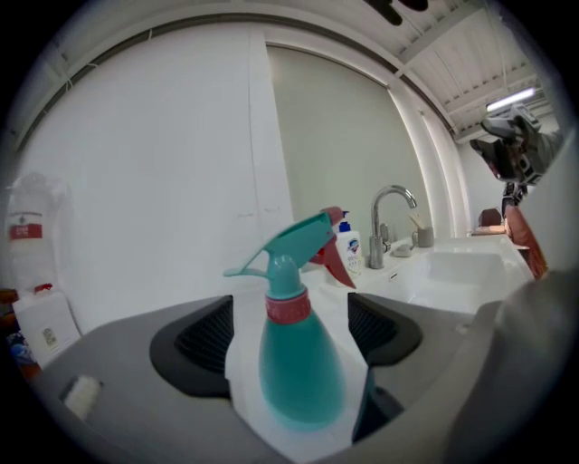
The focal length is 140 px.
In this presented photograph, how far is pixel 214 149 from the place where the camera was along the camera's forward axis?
354mm

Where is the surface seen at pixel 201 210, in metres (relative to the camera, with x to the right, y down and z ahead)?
(-0.247, -0.056, 0.336)

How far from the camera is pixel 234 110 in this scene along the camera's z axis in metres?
0.376

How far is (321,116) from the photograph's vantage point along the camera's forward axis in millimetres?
643

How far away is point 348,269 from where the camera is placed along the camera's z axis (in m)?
0.350

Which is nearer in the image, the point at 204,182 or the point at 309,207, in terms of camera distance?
the point at 204,182

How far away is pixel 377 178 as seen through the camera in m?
0.736

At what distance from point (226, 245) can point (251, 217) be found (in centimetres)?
10.5

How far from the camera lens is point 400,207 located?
794 millimetres

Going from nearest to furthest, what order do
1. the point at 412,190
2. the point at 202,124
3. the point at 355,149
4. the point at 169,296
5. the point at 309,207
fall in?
the point at 169,296 → the point at 202,124 → the point at 309,207 → the point at 355,149 → the point at 412,190

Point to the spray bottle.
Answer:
(298, 362)

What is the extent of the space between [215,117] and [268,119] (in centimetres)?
18.6

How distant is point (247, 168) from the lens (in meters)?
0.384

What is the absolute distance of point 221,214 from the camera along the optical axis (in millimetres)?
353

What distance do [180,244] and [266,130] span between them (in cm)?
45.1

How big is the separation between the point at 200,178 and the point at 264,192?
194 millimetres

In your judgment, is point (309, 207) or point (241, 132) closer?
point (241, 132)

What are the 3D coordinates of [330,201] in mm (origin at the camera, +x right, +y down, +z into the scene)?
(182, -134, 605)
